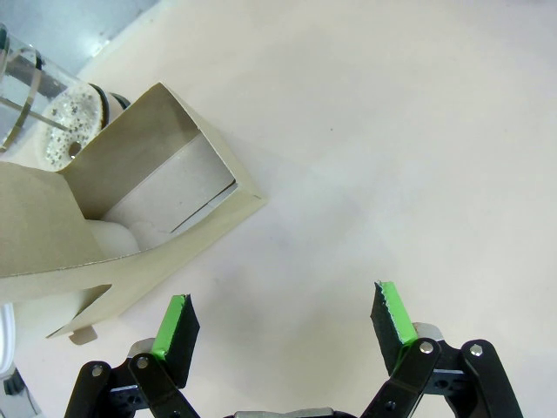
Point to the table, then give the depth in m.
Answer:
(410, 131), 0.237 m

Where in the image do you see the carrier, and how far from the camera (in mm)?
(130,183), 248 mm

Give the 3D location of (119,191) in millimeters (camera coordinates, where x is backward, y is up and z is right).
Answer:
(-245, 19, -135)

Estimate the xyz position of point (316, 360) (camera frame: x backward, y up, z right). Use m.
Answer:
(-0.229, -0.115, 0.030)

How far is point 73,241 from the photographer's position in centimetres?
13.5

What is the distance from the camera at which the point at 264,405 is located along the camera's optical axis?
9.06 inches

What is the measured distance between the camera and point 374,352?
224 mm

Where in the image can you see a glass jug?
(30, 95)

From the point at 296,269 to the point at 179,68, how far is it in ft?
0.70

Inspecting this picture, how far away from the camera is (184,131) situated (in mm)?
236

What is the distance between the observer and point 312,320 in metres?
0.23

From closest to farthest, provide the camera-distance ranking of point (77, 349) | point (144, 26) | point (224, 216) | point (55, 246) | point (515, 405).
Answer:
point (515, 405)
point (55, 246)
point (224, 216)
point (77, 349)
point (144, 26)

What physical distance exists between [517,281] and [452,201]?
97 millimetres

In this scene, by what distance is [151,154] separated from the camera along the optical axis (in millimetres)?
232

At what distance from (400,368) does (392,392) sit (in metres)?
0.01

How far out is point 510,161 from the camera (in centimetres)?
22.2

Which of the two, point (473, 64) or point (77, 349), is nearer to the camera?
point (473, 64)

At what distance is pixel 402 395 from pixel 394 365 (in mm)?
31

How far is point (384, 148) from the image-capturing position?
0.24 m

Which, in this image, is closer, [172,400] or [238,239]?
[172,400]
